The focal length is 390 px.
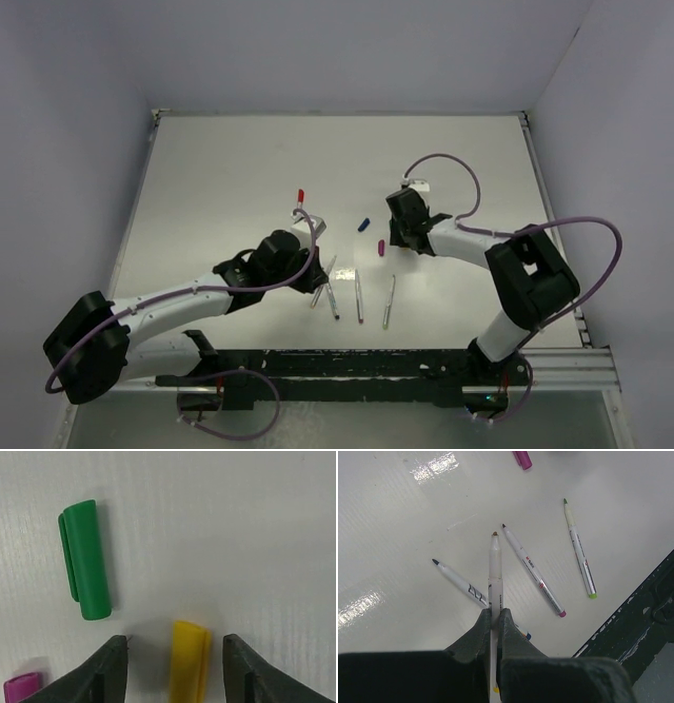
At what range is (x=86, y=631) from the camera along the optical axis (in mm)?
150

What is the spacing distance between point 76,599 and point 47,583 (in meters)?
0.014

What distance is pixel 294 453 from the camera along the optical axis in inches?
5.49

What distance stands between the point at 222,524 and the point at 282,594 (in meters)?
0.035

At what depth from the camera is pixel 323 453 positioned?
13.9 centimetres

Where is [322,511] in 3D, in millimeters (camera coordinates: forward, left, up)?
(142, -57, 24)

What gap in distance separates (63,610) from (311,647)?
9.8 centimetres

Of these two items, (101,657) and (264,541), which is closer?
(101,657)

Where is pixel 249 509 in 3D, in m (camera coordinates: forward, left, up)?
(0.143, -0.030, 0.024)

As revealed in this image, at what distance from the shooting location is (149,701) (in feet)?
0.507

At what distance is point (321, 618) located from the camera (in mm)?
149

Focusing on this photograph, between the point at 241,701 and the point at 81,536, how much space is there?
7.6 cm

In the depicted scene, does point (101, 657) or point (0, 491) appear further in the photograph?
point (0, 491)

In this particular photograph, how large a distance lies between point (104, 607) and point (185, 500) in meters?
0.048

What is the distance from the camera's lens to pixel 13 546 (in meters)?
0.145

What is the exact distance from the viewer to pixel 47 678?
0.153m

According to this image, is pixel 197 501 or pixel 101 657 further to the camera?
pixel 197 501

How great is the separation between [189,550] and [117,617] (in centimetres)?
3.8

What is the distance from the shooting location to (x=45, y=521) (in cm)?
14.4

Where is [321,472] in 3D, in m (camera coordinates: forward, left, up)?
(0.140, -0.055, 0.037)

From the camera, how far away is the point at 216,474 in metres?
0.141
